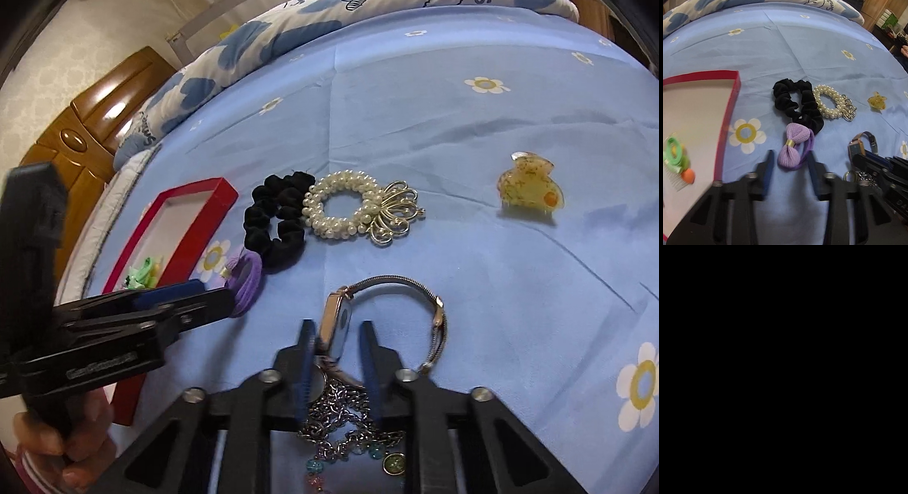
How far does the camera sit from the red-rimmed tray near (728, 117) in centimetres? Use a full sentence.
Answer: As far as I can tell, the red-rimmed tray near (728, 117) is 13.0 centimeters from the camera.
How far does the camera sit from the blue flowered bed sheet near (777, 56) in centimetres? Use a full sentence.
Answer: As far as I can tell, the blue flowered bed sheet near (777, 56) is 20.2 centimeters from the camera.
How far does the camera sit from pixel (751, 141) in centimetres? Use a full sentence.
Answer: As far as I can tell, pixel (751, 141) is 13.4 centimeters from the camera.
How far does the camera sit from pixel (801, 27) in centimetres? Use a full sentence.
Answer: As far as I can tell, pixel (801, 27) is 28.7 centimeters from the camera.
